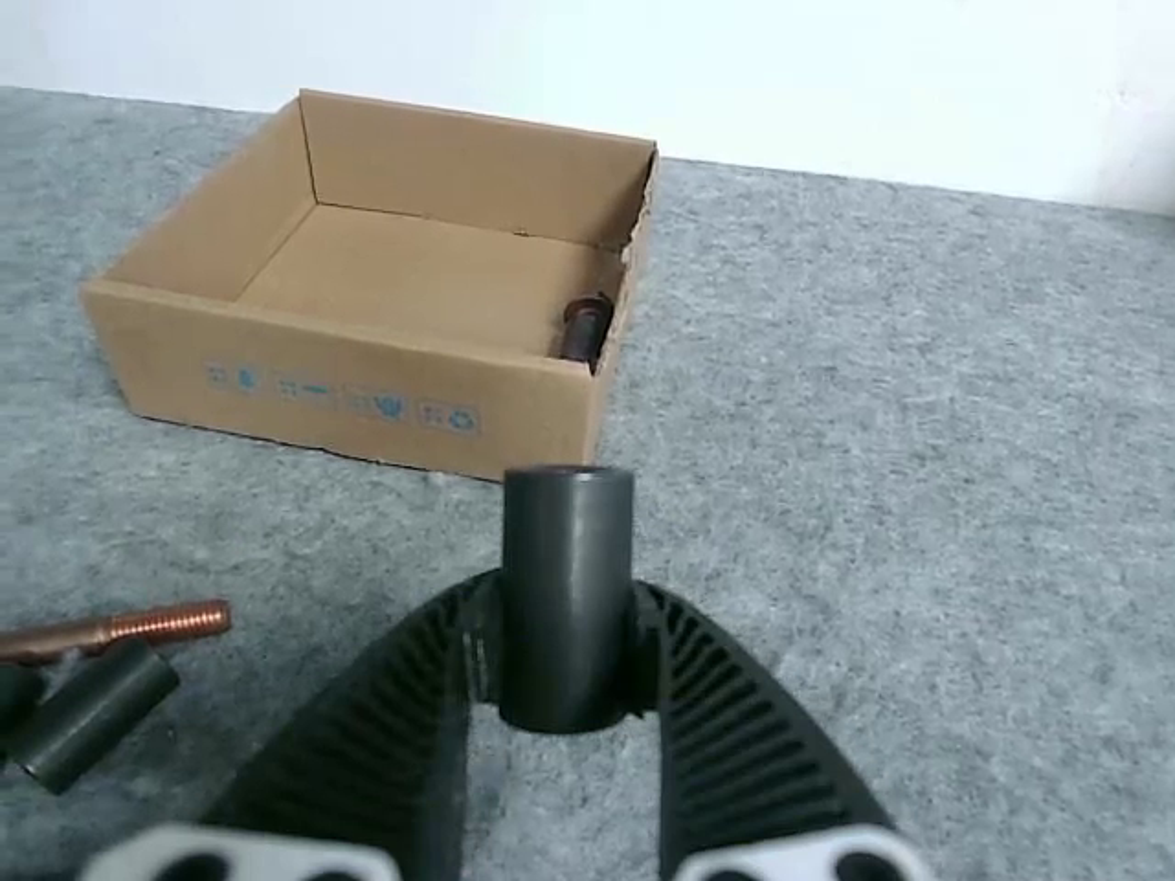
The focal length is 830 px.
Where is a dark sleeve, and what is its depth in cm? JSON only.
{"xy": [566, 588], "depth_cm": 11.5}
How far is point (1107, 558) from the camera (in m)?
0.26
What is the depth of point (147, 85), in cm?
43.8
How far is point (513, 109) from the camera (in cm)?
42.8
